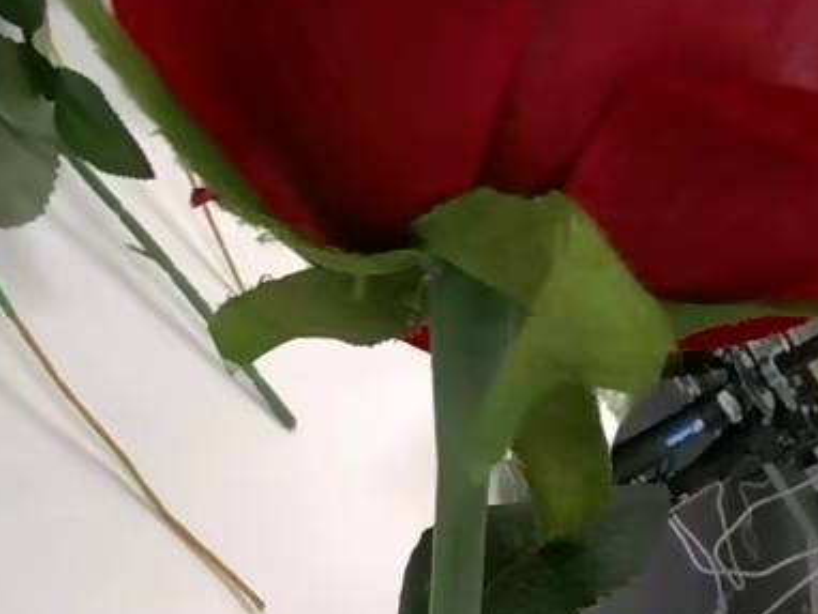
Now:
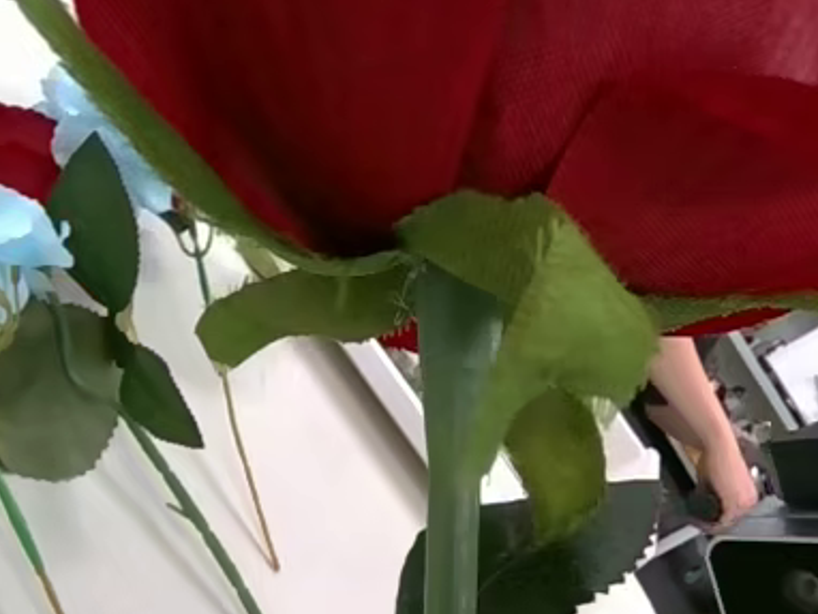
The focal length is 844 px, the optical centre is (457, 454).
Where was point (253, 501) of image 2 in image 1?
[216, 239]
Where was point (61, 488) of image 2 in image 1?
[14, 235]
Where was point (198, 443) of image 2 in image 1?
[148, 174]
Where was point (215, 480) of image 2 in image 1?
[171, 218]
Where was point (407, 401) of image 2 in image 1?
hidden
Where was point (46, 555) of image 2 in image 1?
[14, 302]
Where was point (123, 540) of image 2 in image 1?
[89, 284]
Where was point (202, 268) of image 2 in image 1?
out of view
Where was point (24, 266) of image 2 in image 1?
out of view
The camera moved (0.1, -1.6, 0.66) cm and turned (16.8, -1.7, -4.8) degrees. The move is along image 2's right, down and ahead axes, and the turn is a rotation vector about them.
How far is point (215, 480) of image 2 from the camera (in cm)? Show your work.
Same point in image 1: (171, 218)
Lens distortion: small
Corrected for the turn = (171, 218) rotated by (-16.8, 1.7, 4.8) degrees = (219, 451)
Parallax in y = 451 - 480 = -29 px
Pixels from centre = 451 - 454 = -3 px
Depth = (focal length · move down - pixels from centre · move ahead) / parallax = (844 · (-1.6) - (-3) · 0.66) / (-29) = (-1350.4 - (-1.98)) / (-29) = -1348.42 / (-29) = 46.5 cm
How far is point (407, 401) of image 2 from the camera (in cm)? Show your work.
Same point in image 1: hidden, so can't triangulate
Estimated depth ≈ 62.7 cm
